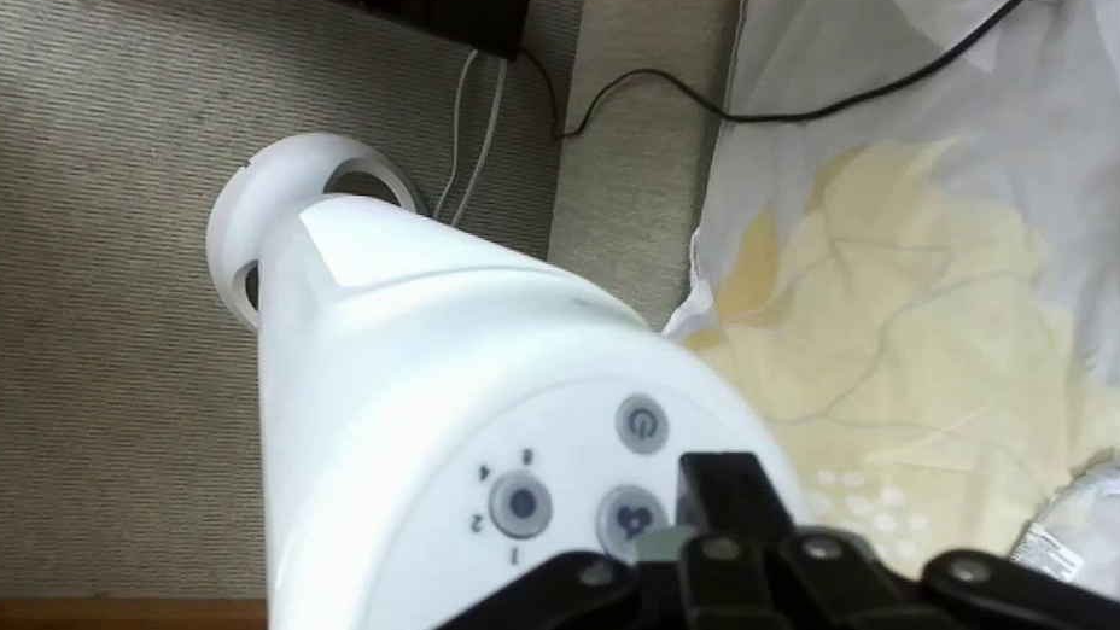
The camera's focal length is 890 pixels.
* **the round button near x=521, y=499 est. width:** 0.5 in
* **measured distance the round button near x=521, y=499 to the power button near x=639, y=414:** 1.2 in
